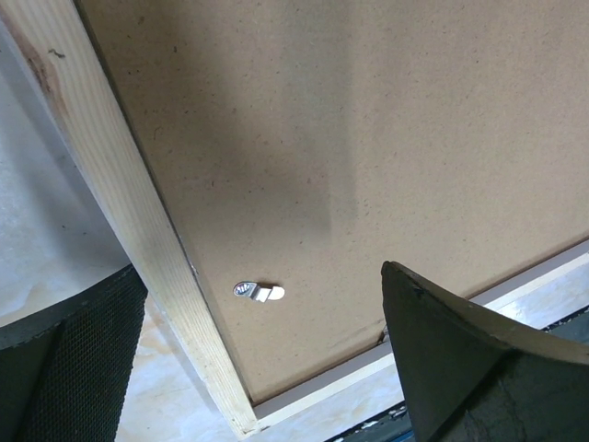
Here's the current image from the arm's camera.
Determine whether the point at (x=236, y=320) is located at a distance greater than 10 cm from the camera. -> Yes.
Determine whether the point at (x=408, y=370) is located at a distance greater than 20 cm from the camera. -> No.
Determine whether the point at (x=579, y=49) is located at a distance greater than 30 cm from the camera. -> No.
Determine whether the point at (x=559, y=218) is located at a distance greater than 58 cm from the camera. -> No.
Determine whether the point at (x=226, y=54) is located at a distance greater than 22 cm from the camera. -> No.
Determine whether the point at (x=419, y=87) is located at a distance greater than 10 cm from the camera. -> Yes.
